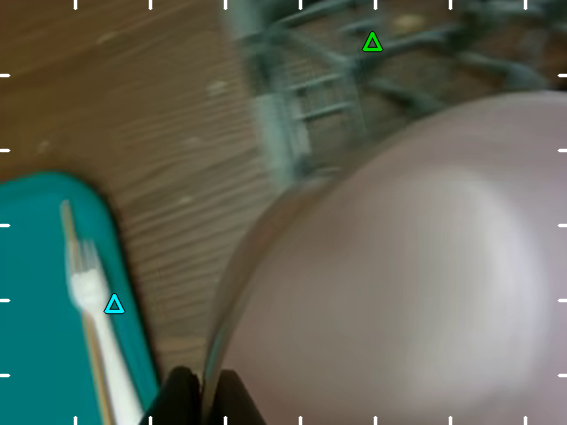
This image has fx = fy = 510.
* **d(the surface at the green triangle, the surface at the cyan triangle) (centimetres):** 24.6
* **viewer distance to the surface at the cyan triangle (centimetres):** 34.8
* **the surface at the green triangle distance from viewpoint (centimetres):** 32.9
